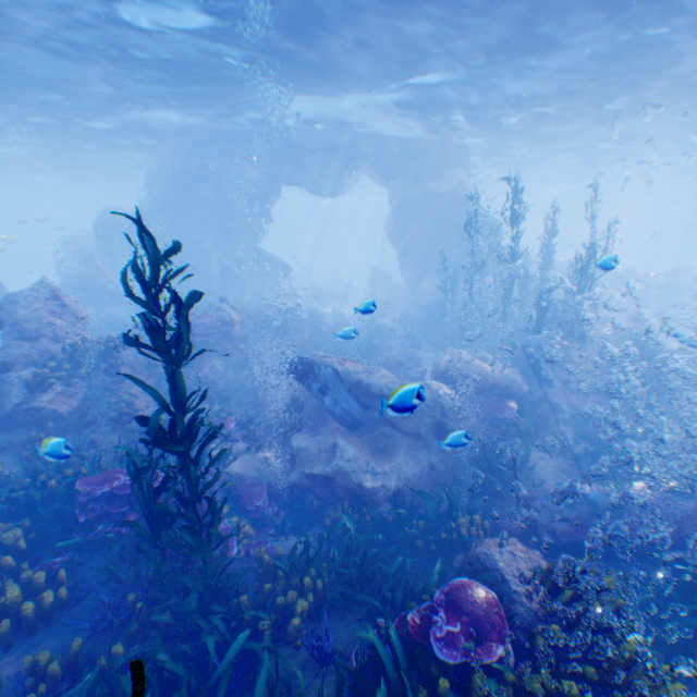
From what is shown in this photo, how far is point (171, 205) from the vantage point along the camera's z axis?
25.2 meters

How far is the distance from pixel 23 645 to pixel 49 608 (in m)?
0.52

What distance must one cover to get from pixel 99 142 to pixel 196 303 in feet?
96.4

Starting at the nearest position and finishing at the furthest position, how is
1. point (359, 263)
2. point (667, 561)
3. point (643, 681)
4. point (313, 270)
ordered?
point (643, 681) < point (667, 561) < point (313, 270) < point (359, 263)

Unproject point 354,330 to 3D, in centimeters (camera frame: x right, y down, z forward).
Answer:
(17, -51, 991)

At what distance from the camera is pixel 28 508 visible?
22.7 ft

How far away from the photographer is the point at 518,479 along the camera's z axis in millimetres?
8727

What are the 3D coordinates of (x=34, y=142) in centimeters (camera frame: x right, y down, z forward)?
(-2237, -1469, 2481)

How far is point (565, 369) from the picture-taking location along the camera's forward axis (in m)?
11.1

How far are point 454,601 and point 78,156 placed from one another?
1543 inches

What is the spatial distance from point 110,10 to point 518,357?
1922 cm

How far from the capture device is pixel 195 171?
24328mm

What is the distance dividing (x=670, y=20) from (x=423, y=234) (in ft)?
50.6

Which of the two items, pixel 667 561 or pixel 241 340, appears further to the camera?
pixel 241 340

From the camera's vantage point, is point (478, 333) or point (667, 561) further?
point (478, 333)

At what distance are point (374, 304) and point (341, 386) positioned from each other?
4.49 metres

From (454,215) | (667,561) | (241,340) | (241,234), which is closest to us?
(667,561)

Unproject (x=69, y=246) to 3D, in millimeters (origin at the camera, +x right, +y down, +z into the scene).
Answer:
(-22544, -8218, 28125)

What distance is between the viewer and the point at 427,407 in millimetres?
9719

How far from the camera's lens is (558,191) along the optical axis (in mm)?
51969

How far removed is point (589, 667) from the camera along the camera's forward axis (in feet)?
12.6

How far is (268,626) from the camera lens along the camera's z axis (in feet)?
17.6

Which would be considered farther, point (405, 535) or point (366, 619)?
point (405, 535)
